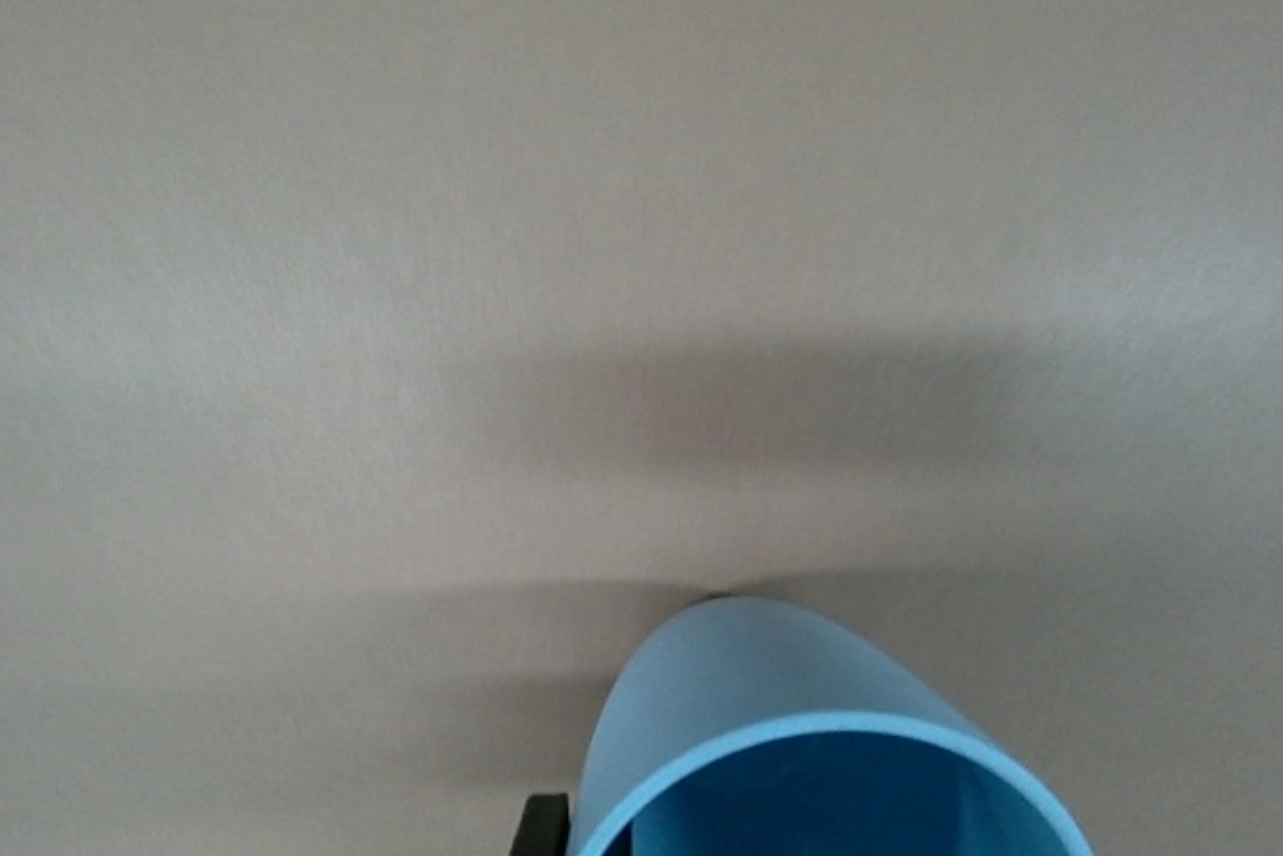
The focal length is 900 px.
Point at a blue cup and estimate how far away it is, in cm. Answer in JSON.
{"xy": [857, 850], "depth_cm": 19.5}
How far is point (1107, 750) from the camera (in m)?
0.238
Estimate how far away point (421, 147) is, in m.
0.203
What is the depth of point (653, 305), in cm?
21.2
